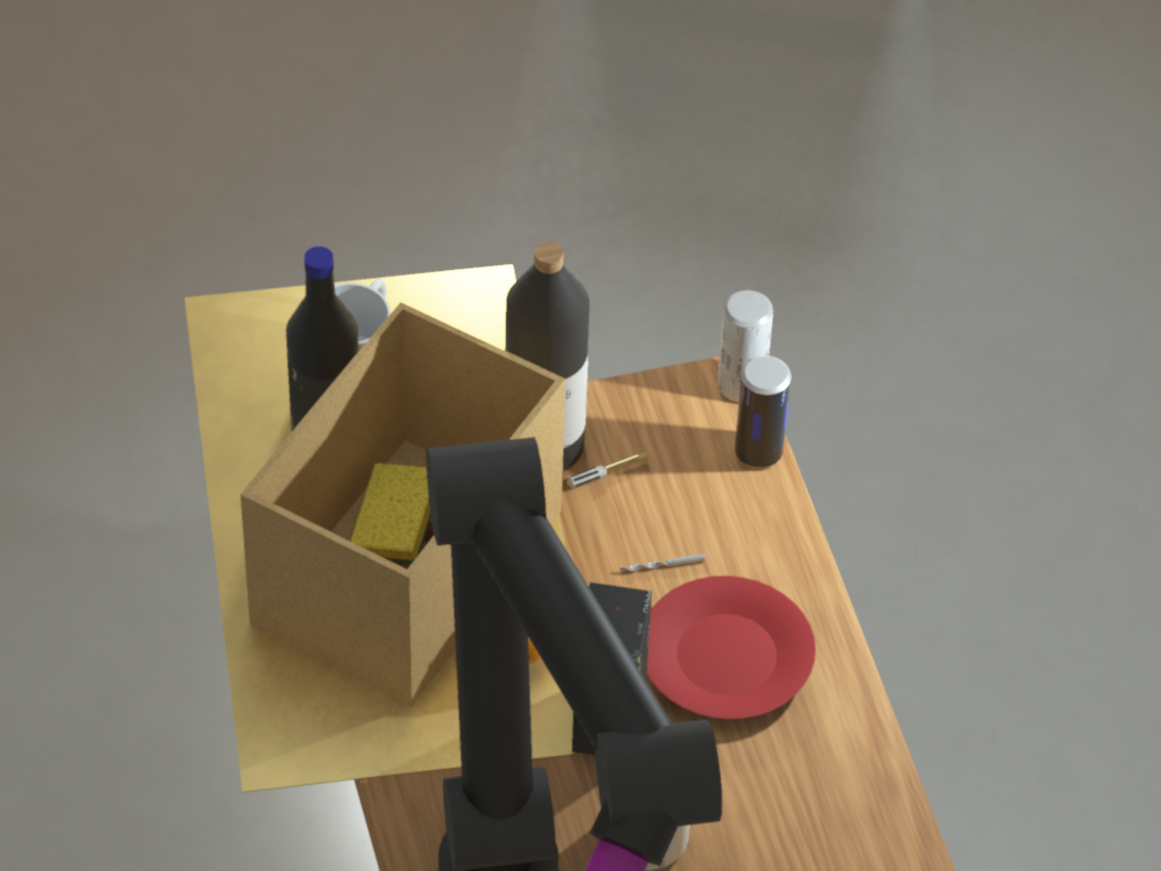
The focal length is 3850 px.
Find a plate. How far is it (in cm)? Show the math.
Pixel: (729, 646)
Edge pixels: (649, 642), (814, 652)
Span in pixels = √((814 − 649)² + (652 − 642)²) = 165 px
Real span ≈ 17.2 cm
Depth = focal length × real span / span in pixels = 3850 × 17.2 / 165 = 401.3 cm
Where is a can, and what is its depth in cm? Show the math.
Pixel: (742, 337)
Edge pixels: (721, 344), (768, 348)
Span in pixels = √((768 − 721)² + (348 − 344)²) = 47 px
Real span ≈ 5.1 cm
Depth = focal length × real span / span in pixels = 3850 × 5.1 / 47 = 417.8 cm
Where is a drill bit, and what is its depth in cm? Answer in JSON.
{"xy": [666, 562], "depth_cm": 408.1}
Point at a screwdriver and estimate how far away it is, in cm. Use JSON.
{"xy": [599, 471], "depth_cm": 414.9}
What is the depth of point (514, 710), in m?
3.644
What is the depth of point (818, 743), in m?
3.947
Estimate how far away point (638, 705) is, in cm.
340.1
